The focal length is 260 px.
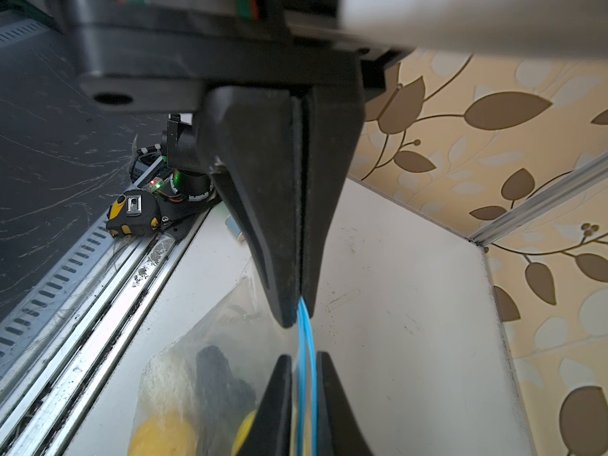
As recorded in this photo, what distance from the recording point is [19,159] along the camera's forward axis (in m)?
0.387

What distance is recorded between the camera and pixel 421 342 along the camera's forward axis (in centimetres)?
50.5

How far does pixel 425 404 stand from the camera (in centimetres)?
44.5

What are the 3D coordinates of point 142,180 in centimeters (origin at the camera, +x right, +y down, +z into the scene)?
(-28.5, -8.0, 44.9)

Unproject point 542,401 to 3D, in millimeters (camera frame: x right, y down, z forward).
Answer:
(480, 329, 521)

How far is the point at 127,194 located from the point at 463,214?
0.837m

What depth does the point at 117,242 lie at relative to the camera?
383 mm

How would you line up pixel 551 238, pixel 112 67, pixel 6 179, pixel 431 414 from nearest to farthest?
pixel 112 67, pixel 6 179, pixel 431 414, pixel 551 238

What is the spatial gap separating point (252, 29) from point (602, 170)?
837 mm

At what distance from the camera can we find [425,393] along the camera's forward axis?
1.493ft

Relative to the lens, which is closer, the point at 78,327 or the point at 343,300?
the point at 78,327

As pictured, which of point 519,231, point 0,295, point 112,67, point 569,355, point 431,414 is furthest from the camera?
point 519,231

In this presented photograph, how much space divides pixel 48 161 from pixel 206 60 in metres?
0.518

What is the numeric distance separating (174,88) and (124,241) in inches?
16.05

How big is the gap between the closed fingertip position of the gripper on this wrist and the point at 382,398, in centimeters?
40.8

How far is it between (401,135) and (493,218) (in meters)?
0.385

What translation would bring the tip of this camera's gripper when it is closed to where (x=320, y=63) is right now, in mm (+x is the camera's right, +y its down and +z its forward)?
(5, -91, -26)

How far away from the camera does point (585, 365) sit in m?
0.482

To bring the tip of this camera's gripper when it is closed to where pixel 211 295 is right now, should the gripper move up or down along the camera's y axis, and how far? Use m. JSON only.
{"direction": "down", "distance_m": 0.051}

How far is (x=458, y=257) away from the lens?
689 millimetres

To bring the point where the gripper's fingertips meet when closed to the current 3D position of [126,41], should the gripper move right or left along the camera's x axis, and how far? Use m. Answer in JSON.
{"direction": "left", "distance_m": 0.035}

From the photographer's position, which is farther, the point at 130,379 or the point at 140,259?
the point at 140,259

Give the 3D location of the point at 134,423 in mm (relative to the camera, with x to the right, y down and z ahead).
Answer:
(-191, 206, 292)

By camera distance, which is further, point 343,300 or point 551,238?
point 551,238

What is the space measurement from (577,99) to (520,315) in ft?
1.490

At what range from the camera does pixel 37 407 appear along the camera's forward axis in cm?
28.1

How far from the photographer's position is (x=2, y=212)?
0.346m
